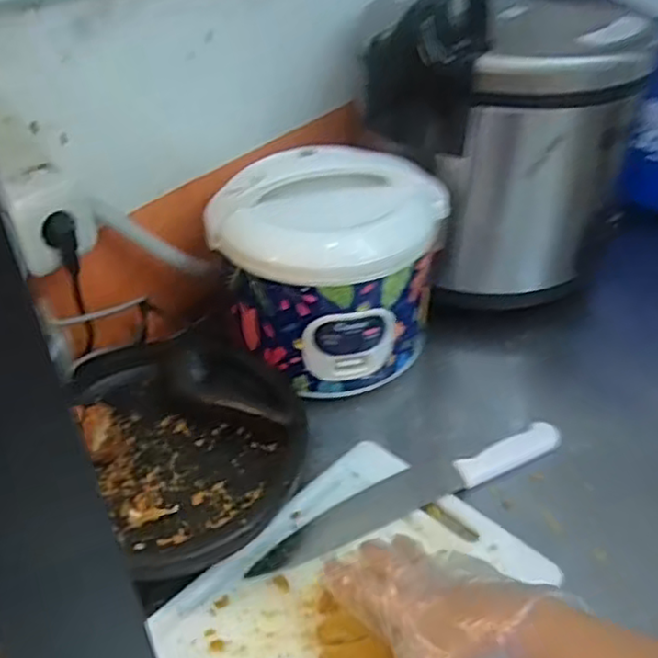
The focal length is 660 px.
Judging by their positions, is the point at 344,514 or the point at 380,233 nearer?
the point at 344,514

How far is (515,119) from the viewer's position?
0.789m

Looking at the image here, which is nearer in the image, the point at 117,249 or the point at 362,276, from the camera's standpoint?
the point at 362,276

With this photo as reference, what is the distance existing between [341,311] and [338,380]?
0.103 meters

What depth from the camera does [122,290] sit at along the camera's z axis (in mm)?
784

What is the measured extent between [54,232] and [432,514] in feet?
1.496

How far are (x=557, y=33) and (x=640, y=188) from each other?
321mm

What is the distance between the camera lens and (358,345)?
2.391ft

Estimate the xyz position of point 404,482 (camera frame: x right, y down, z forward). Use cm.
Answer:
(8.0, 16.1, 69.7)

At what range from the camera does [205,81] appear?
0.775 metres

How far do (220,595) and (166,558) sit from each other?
0.059m

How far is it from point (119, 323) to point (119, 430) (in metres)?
0.159

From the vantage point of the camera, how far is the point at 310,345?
0.720 meters

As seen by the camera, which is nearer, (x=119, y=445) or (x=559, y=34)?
(x=119, y=445)

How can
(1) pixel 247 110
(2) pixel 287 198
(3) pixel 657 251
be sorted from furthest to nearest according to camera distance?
(3) pixel 657 251 > (1) pixel 247 110 > (2) pixel 287 198

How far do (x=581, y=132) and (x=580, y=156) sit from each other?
0.111 feet

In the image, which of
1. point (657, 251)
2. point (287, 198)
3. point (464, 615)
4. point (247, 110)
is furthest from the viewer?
point (657, 251)

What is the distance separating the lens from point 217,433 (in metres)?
0.707

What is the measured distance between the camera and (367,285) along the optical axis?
2.226 feet

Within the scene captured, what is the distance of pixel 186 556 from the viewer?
59.0cm

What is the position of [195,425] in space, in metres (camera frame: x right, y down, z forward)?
(-0.144, 0.103, 0.715)

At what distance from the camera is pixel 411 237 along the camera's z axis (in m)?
0.738

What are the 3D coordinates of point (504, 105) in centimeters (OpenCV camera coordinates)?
(20.3, -26.0, 77.2)
